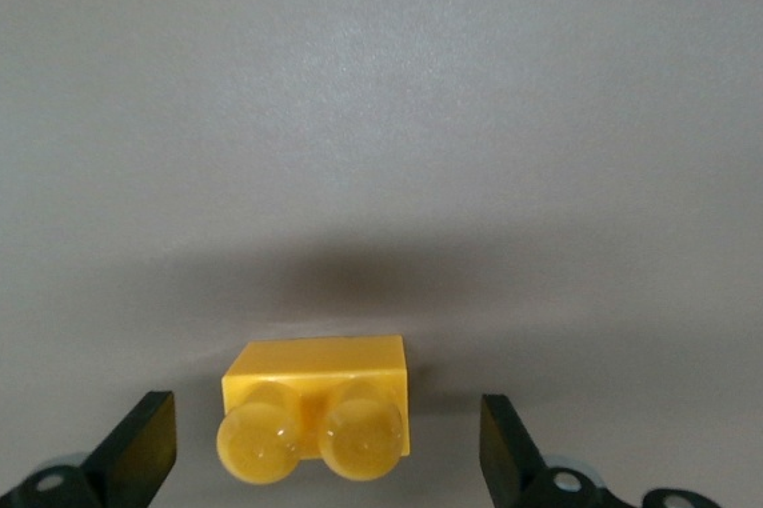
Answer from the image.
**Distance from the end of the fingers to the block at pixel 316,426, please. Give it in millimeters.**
Distance from the claw tips to the block at pixel 316,426 is estimated at 7 millimeters.

